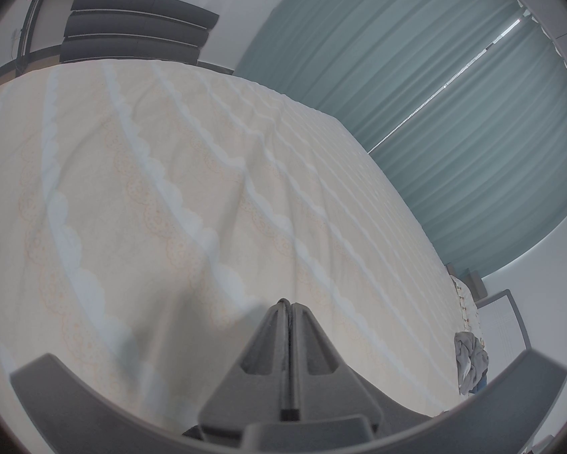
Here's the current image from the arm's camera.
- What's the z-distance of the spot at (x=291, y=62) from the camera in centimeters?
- 116.7 centimeters
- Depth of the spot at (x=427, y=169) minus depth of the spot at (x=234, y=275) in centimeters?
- 92.6 centimeters
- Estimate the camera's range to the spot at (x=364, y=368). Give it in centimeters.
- 14.2 centimeters
